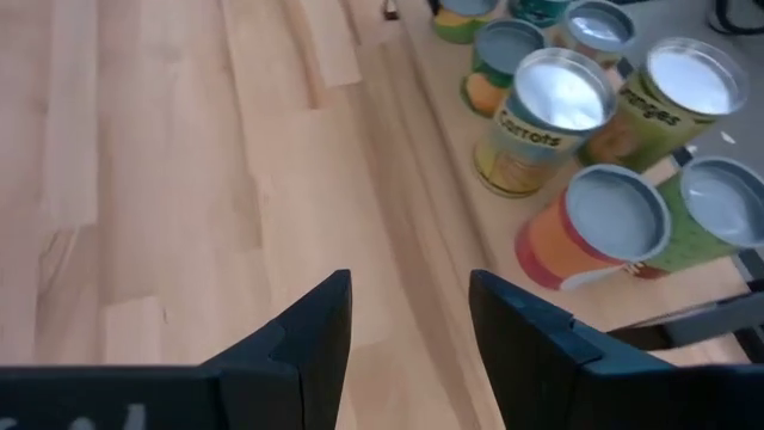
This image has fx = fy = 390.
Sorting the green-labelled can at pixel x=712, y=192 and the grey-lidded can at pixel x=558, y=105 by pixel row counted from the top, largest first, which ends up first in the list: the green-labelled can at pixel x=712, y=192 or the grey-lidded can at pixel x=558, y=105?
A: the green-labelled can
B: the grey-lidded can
A
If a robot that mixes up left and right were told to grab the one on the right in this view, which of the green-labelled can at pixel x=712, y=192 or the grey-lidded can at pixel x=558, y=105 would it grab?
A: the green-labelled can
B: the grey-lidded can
B
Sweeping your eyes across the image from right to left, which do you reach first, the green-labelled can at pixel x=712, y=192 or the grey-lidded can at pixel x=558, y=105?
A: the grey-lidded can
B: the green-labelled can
B
